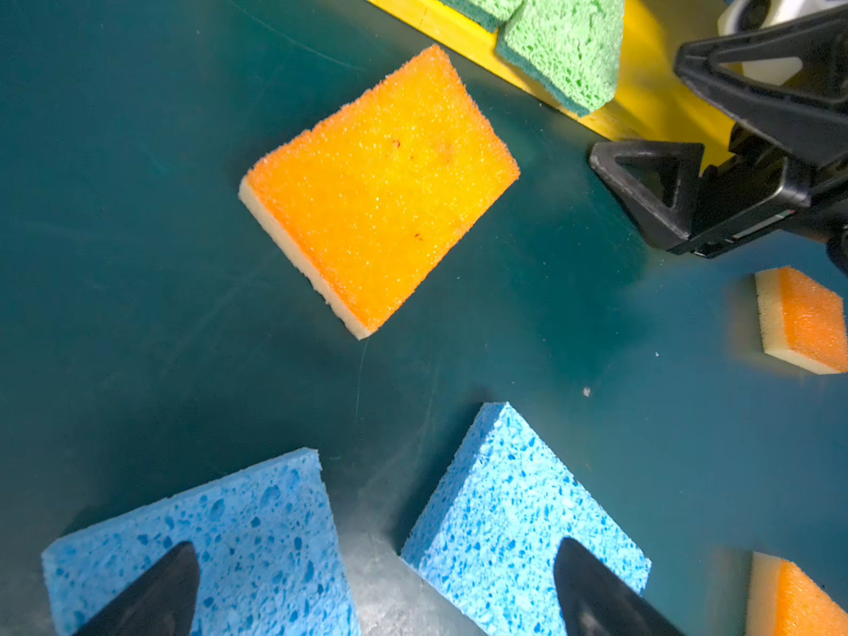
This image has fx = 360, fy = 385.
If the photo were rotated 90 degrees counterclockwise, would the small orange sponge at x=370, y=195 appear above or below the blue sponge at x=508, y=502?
Below.
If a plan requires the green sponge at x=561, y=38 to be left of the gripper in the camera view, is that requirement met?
No.
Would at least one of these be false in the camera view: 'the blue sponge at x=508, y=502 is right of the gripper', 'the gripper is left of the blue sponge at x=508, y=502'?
No.
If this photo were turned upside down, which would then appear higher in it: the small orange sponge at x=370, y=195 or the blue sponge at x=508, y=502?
The blue sponge.
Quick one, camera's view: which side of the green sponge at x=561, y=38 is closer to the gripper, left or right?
Left.
